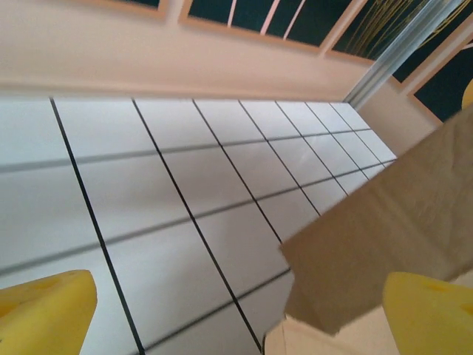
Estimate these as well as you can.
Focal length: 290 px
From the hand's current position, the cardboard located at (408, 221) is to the right.
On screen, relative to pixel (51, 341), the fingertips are higher.
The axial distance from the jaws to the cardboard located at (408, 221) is 4.8 centimetres.
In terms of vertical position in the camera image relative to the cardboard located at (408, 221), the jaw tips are further down.
